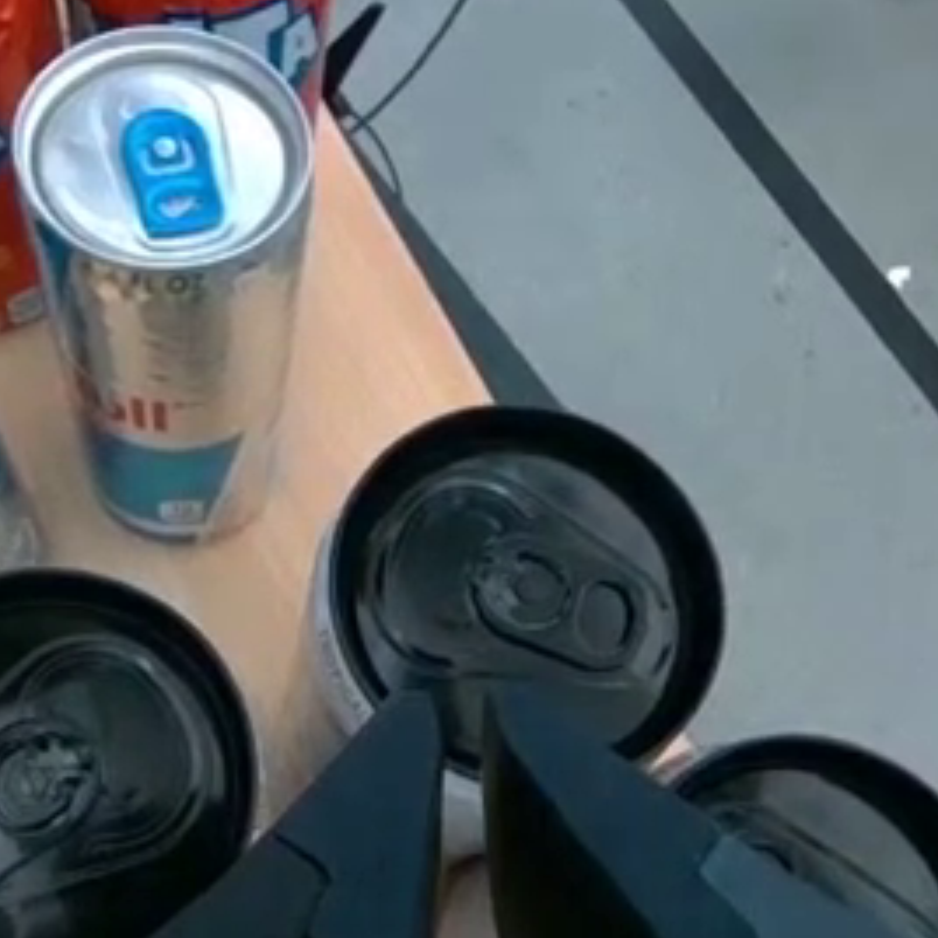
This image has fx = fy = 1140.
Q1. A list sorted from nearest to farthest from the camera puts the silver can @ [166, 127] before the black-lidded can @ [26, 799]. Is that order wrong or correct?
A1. wrong

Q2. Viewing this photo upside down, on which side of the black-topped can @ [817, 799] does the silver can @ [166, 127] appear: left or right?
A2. right

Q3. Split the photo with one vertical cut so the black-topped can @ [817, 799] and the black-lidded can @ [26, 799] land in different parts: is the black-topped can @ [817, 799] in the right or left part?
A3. right

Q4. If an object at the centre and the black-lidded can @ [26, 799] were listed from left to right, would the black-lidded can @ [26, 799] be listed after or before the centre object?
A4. before

